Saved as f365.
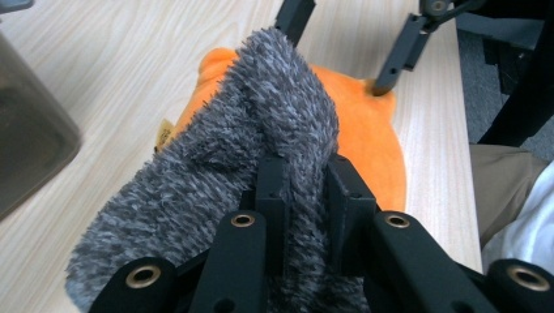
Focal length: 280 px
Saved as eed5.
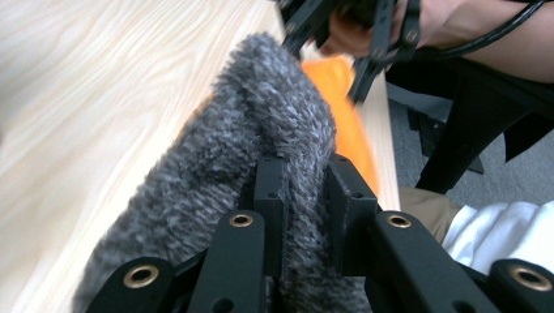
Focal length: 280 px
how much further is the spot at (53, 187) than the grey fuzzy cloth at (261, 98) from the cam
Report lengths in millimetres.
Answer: 103 millimetres farther.
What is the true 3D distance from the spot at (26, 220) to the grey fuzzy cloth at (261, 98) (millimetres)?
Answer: My estimate is 182 millimetres.
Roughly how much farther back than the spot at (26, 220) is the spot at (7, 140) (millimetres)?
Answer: I'd say 31 millimetres.
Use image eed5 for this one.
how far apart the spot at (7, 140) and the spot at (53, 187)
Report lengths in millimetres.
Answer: Looks like 57 millimetres.
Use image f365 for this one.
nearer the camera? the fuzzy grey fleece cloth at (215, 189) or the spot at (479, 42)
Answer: It looks like the fuzzy grey fleece cloth at (215, 189) is nearer.
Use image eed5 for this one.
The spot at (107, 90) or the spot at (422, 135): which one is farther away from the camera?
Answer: My answer is the spot at (422, 135).
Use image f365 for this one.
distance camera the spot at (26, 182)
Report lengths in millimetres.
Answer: It's 197 millimetres away.
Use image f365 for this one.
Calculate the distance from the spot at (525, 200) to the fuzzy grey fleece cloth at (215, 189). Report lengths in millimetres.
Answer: 355 millimetres or so.
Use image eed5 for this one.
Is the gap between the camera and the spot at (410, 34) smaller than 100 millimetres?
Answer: no
